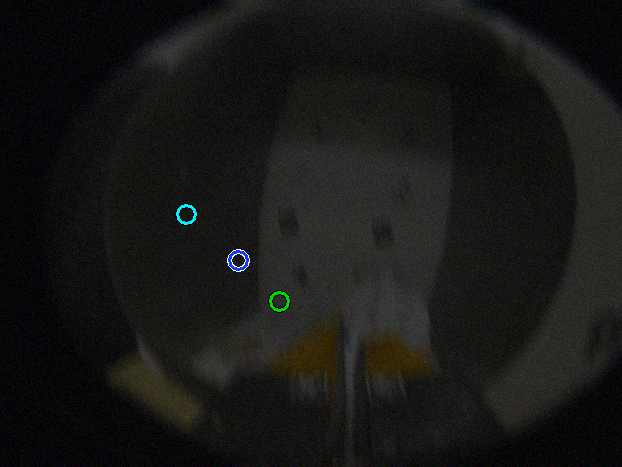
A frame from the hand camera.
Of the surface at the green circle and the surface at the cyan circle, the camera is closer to the surface at the cyan circle.
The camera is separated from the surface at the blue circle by 32 centimetres.
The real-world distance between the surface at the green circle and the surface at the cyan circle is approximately 26 centimetres.
